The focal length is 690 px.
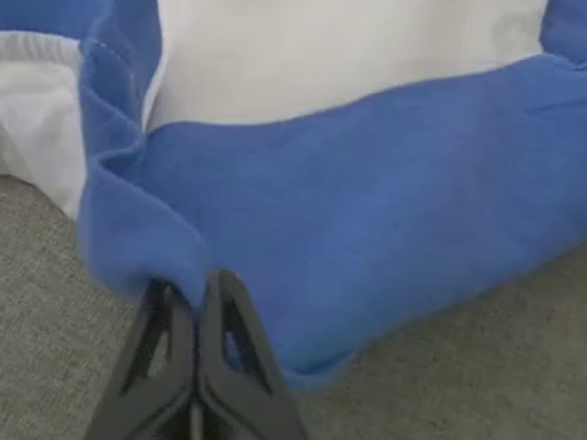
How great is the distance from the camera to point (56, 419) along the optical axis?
0.542 ft

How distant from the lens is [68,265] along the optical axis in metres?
0.193

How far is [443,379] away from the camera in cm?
18.1

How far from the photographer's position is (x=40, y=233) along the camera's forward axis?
199mm

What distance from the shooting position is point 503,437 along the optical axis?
0.172 metres

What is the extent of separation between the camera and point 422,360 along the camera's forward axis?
0.184 metres

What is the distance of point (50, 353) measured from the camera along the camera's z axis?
176 millimetres
